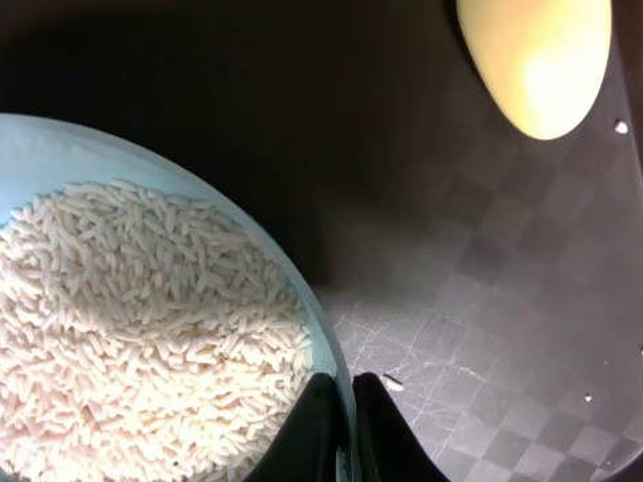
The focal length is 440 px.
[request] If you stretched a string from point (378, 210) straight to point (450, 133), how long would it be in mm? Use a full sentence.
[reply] Point (378, 210) and point (450, 133) sit about 27 mm from each other.
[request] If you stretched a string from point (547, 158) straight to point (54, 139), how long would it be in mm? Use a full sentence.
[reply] Point (547, 158) and point (54, 139) sit about 117 mm from each other.
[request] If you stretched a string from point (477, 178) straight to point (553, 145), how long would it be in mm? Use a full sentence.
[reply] Point (477, 178) and point (553, 145) sit about 21 mm from each other.
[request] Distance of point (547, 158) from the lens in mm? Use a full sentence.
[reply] The camera is separated from point (547, 158) by 112 mm.
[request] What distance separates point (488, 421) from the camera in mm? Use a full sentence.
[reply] From the viewpoint of this photo, point (488, 421) is 130 mm away.
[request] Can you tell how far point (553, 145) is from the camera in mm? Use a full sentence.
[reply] The distance from the camera to point (553, 145) is 111 mm.
